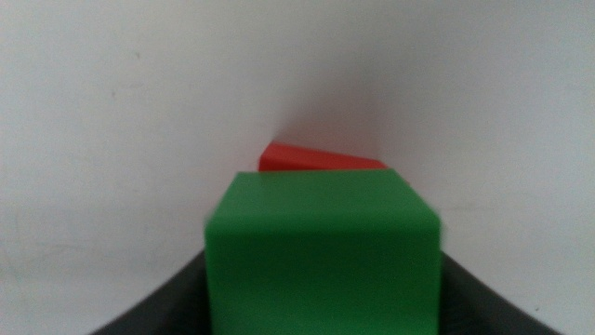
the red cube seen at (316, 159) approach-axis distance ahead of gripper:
6 centimeters
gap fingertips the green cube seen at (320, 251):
4 centimeters
